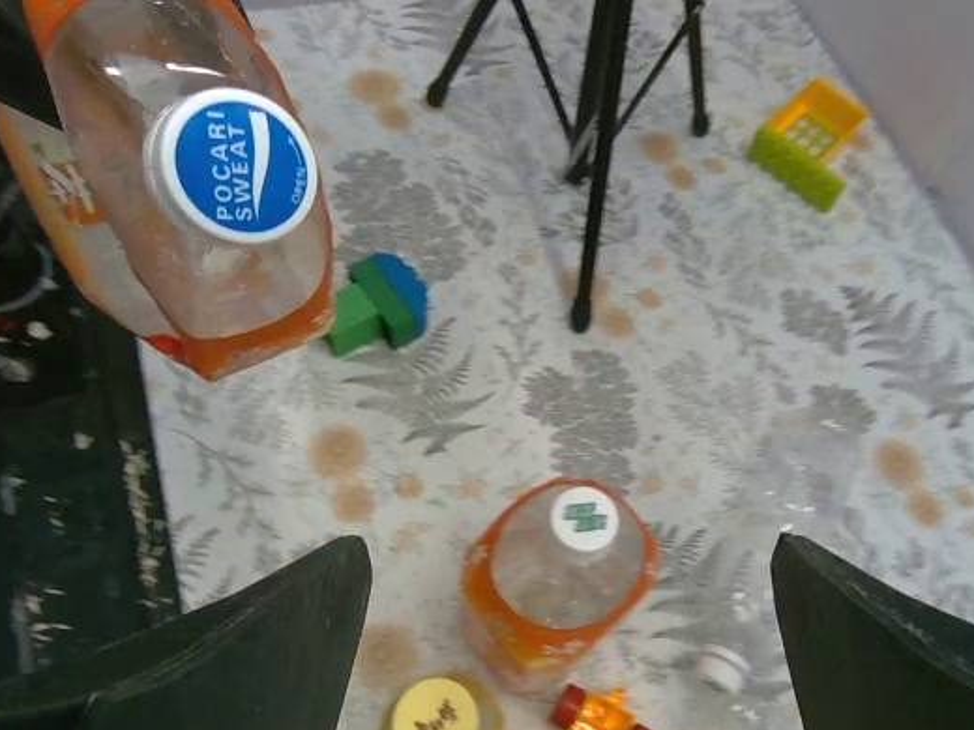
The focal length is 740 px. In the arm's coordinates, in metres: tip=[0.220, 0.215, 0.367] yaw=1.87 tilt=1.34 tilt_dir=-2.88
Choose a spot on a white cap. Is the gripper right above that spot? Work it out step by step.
White cap: at (583, 513)
Spot straight below the gripper: (496, 697)
Error right in the picture ~ 0.029 m
Error up in the picture ~ 0.068 m
Picture right, in the arm's axes = (cos(yaw), sin(yaw)) = (cos(1.87), sin(1.87)) = (-0.295, 0.956)
Picture up, in the arm's axes = (-sin(yaw), cos(yaw)) = (-0.956, -0.295)
Move = error right * picture right + error up * picture up = 0.029 * (-0.295, 0.956) + 0.068 * (-0.956, -0.295) = (-0.074, 0.008) m
New position = tip + move = (0.220, 0.215) + (-0.074, 0.008) = (0.146, 0.223) m
Distance to move = sqrt((-0.074)**2 + 0.008**2) = 0.074 m
Lined up (within 0.02 m)? 0.074 >= 0.02, so no
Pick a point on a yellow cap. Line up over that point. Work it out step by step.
Yellow cap: at (437, 719)
Spot straight below the gripper: (496, 697)
Error right in the picture ~ -0.024 m
Error up in the picture ~ -0.017 m
Picture right, in the arm's axes = (cos(yaw), sin(yaw)) = (cos(1.87), sin(1.87)) = (-0.295, 0.956)
Picture up, in the arm's axes = (-sin(yaw), cos(yaw)) = (-0.956, -0.295)
Move = error right * picture right + error up * picture up = -0.024 * (-0.295, 0.956) + (-0.017) * (-0.956, -0.295) = (0.023, -0.018) m
New position = tip + move = (0.220, 0.215) + (0.023, -0.018) = (0.243, 0.197) m
Distance to move = sqrt(0.023**2 + (-0.018)**2) = 0.029 m
Lined up already (within 0.02 m)? 0.029 >= 0.02, so no
